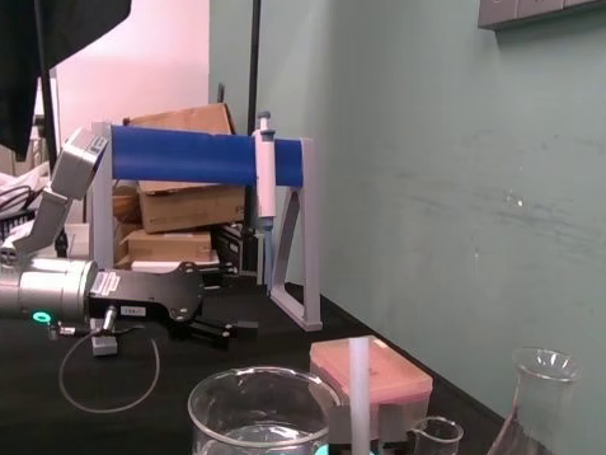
1. Estimate how far from the lens pixel (x=198, y=59) is. Answer in millimeters.
2575 millimeters
2. depth check: pixel (x=92, y=51) vs pixel (x=33, y=407), which is farther
pixel (x=92, y=51)
3. Checking: how far is pixel (x=543, y=92) from my camera right now in millimeters?
774 millimeters
4. Based on this photo, what's the distance between pixel (x=198, y=59) and pixel (x=92, y=51) in millimeters?
488 millimeters
5. Which of pixel (x=553, y=357) and pixel (x=520, y=115) is at the front, depth-wise?
pixel (x=553, y=357)
